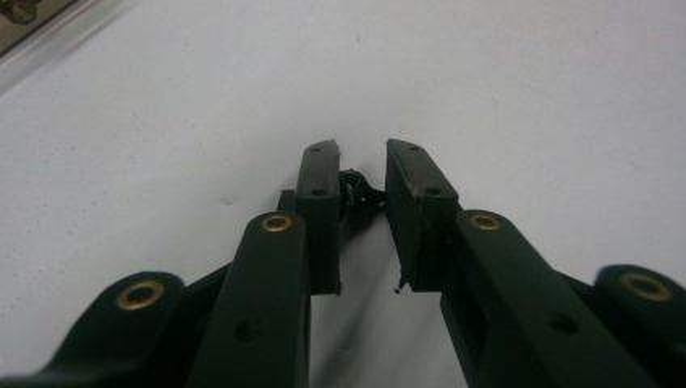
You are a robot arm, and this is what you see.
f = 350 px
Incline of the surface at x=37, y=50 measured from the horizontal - 0°
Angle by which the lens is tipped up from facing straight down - 21°
